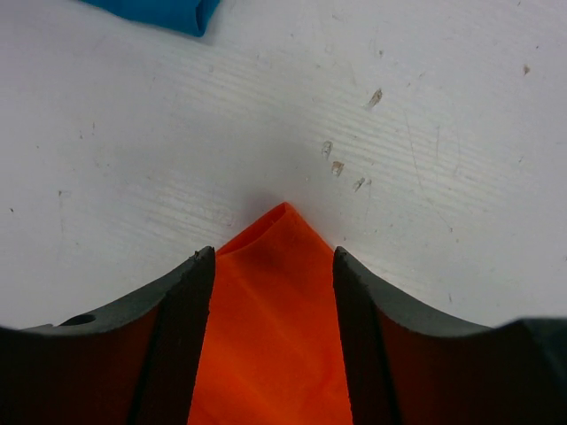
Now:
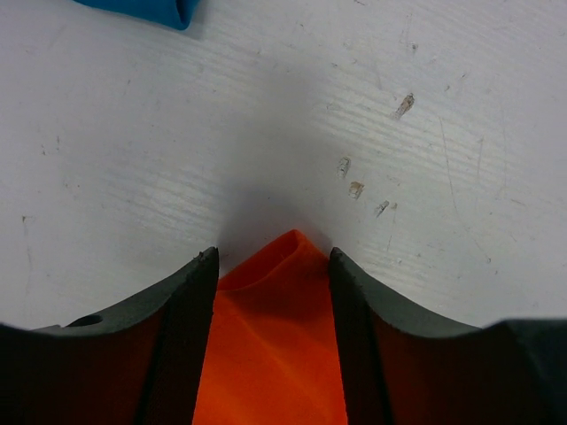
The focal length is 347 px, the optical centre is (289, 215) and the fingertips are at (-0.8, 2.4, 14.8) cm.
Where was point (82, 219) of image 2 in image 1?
[109, 193]
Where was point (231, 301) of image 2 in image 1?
[233, 264]
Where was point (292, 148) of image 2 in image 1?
[285, 133]
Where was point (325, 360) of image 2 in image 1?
[314, 317]
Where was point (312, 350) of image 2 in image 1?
[302, 310]
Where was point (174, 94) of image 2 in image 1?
[189, 89]
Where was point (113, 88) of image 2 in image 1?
[141, 83]
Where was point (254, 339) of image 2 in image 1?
[252, 300]
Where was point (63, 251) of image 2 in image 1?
[91, 222]
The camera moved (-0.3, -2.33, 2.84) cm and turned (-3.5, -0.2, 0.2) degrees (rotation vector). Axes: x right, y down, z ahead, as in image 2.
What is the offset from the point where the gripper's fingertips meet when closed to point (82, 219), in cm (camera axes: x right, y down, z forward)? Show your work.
Match in image 1: (109, 193)
Lens distortion: small
Without the rotation = (109, 193) rotated by (3.5, 0.2, -0.2) degrees = (109, 172)
Shift in y = 172 - 219 = -47 px
Pixels from centre = 172 - 215 = -43 px
Depth = (focal length * move down - pixels from centre * move ahead) / shift = (347 * (-2.33) - (-43) * 2.84) / (-47) = (-808.51 - (-122.12)) / (-47) = -686.39 / (-47) = 14.6 cm
Right of the camera = (x - centre x) * depth / focal length = (82 - 289) * 14.6 / 347 = -8.7 cm
Down from the camera = (y - centre y) * depth / focal length = (219 - 215) * 14.6 / 347 = 0.2 cm
From the fingertips = (right, down, depth) - fingertips = (-8.7, 0.2, 14.6) - (-0.8, 2.4, 14.8) = (-7.9, -2.2, -0.2) cm
Between the fingers? no
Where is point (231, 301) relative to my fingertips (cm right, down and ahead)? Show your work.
Match in image 1: (233, 264)
Lens distortion: small
Without the rotation = (233, 264) rotated by (3.5, 0.2, -0.2) degrees = (235, 243)
Shift in y = 243 - 301 = -58 px
Pixels from centre = 243 - 215 = 28 px
Depth = (focal length * move down - pixels from centre * move ahead) / shift = (347 * (-2.33) - 28 * 2.84) / (-58) = (-808.51 - 79.52) / (-58) = -888.03 / (-58) = 15.3 cm
Right of the camera = (x - centre x) * depth / focal length = (231 - 289) * 15.3 / 347 = -2.6 cm
Down from the camera = (y - centre y) * depth / focal length = (301 - 215) * 15.3 / 347 = 3.8 cm
From the fingertips = (right, down, depth) - fingertips = (-2.6, 3.8, 15.3) - (-0.8, 2.4, 14.8) = (-1.8, 1.4, 0.5) cm
Between the fingers? maybe
